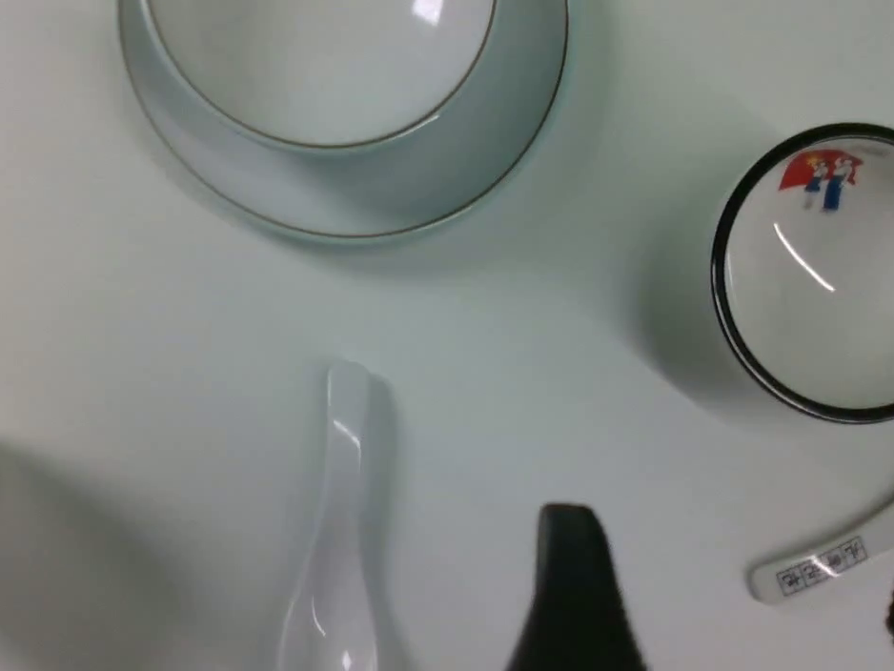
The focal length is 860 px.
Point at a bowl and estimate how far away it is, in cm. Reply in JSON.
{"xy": [855, 254], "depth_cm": 36.8}
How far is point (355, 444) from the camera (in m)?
0.364
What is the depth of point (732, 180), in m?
0.382
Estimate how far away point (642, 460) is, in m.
0.376
